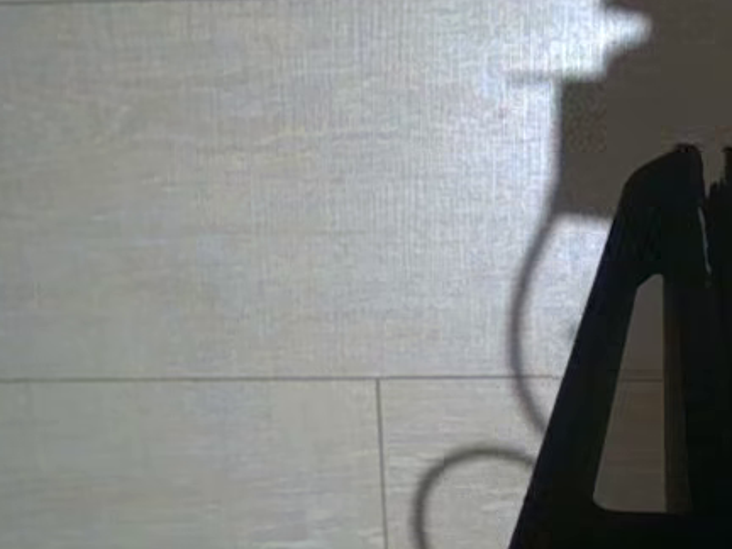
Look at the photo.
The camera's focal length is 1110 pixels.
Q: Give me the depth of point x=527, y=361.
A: That's 57.1 centimeters.
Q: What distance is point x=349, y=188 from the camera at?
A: Maybe 57.6 centimeters.
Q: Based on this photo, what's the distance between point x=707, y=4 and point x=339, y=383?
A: It's about 27.4 centimeters.
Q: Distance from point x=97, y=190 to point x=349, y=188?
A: I get 13.3 centimeters.
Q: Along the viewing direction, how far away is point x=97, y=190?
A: The depth is 61.0 centimeters.
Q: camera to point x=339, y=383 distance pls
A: About 59.7 centimeters.
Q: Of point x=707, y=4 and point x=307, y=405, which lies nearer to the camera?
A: Point x=707, y=4 is nearer.
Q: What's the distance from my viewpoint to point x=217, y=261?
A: Point x=217, y=261 sits about 60.1 centimeters away.
